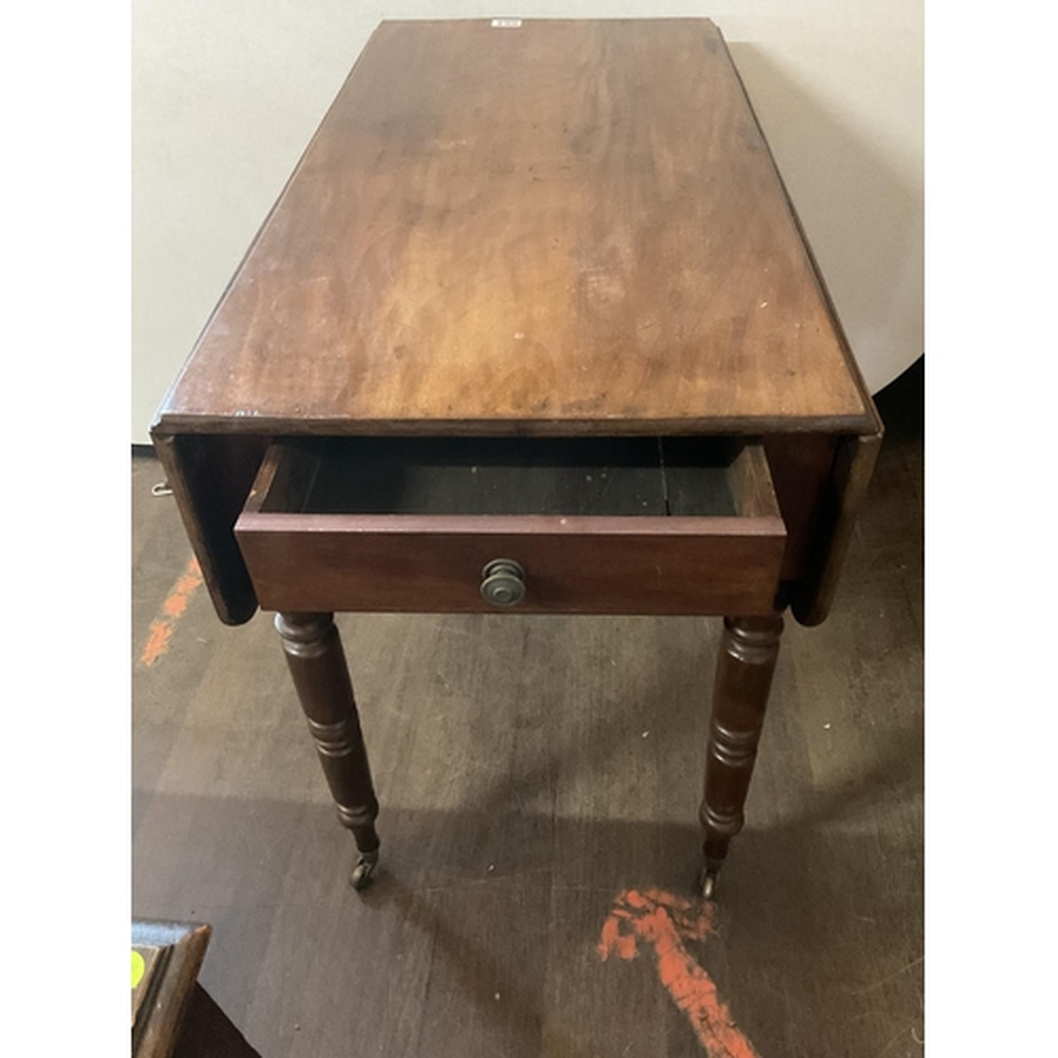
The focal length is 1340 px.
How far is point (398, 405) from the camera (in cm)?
98.8
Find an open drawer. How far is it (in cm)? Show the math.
Location: (515, 527)
Edges: (235, 527), (781, 527)
Size in pixels = 781 − 235 = 546 px
True size ≈ 42.0 cm
Depth = focal length × true size ÷ size in pixels = 1340 × 42.0 ÷ 546 = 103.1 cm
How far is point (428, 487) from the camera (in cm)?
115.0
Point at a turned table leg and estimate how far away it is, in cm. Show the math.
Location: (735, 731)
Edges: (707, 898), (756, 618)
Size in pixels = √((756 − 707)² + (898 − 618)²) = 284 px
True size ≈ 25.1 cm
Depth = focal length × true size ÷ size in pixels = 1340 × 25.1 ÷ 284 = 118.4 cm
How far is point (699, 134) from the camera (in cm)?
129.5
